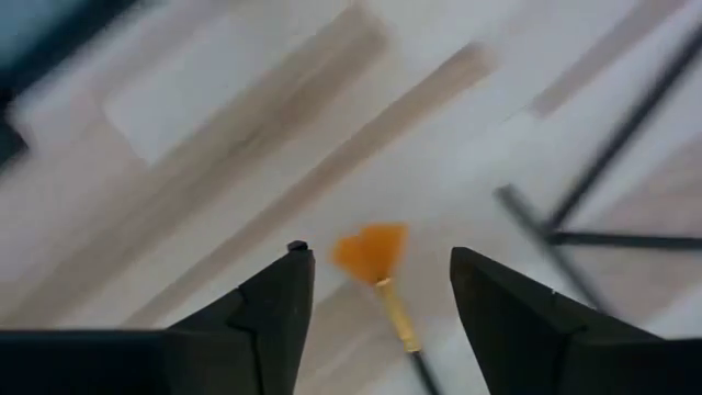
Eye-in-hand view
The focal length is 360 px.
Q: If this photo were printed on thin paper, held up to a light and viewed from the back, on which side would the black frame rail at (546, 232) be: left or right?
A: left
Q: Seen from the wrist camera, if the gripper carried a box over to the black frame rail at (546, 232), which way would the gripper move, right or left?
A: right
